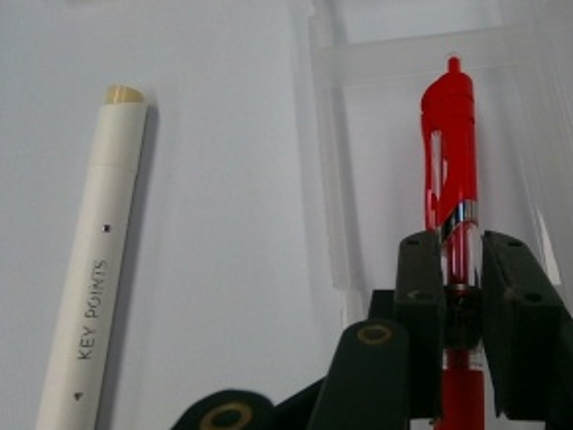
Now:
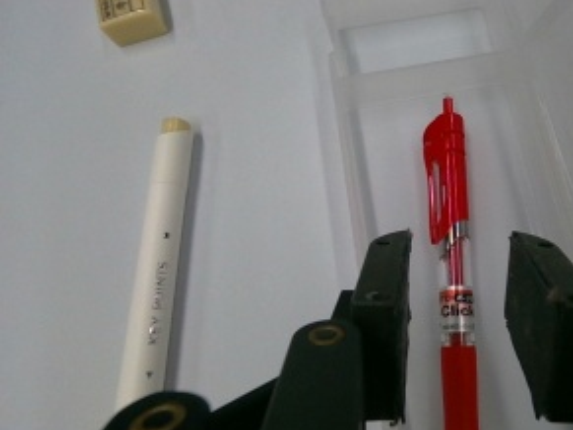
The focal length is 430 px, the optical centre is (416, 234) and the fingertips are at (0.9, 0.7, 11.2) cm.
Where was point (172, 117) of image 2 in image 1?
[120, 85]
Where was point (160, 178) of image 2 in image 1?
[102, 159]
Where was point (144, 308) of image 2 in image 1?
[75, 317]
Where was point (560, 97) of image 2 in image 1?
out of view
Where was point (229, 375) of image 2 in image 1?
[177, 396]
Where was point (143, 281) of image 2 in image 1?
[75, 284]
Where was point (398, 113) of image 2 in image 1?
[390, 92]
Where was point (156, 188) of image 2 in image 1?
[96, 171]
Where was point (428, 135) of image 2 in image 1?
[427, 100]
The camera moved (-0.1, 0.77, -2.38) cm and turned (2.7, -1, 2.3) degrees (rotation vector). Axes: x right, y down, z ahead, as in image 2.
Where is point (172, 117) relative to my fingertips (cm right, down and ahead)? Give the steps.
Same point in image 1: (120, 85)
Lens distortion: small
Without the rotation = (120, 85) rotated by (-2.7, 1, -2.3) degrees = (130, 120)
Shift in x = 130 - 172 = -42 px
Pixels from centre = 130 - 416 = -286 px
Depth = (focal length * move right - pixels from centre * move ahead) / shift = (430 * (-0.1) - (-286) * (-2.38)) / (-42) = (-43 - 680.68) / (-42) = -723.68 / (-42) = 17.2 cm
Right of the camera = (x - centre x) * depth / focal length = (172 - 416) * 17.2 / 430 = -9.8 cm
Down from the camera = (y - centre y) * depth / focal length = (117 - 234) * 17.2 / 430 = -4.7 cm
Offset = (right, down, depth) - fingertips = (-9.8, -4.7, 17.2) - (0.9, 0.7, 11.2) = (-10.7, -5.4, 6.0) cm
Between the fingers? no
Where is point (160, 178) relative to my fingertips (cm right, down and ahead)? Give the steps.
Same point in image 1: (102, 159)
Lens distortion: small
Without the rotation = (102, 159) rotated by (-2.7, 1, -2.3) degrees = (113, 193)
Shift in x = 113 - 160 = -47 px
Pixels from centre = 113 - 416 = -303 px
Depth = (focal length * move right - pixels from centre * move ahead) / shift = (430 * (-0.1) - (-303) * (-2.38)) / (-47) = (-43 - 721.14) / (-47) = -764.14 / (-47) = 16.3 cm
Right of the camera = (x - centre x) * depth / focal length = (160 - 416) * 16.3 / 430 = -9.7 cm
Down from the camera = (y - centre y) * depth / focal length = (178 - 234) * 16.3 / 430 = -2.1 cm
Offset = (right, down, depth) - fingertips = (-9.7, -2.1, 16.3) - (0.9, 0.7, 11.2) = (-10.6, -2.8, 5.1) cm
Between the fingers? no
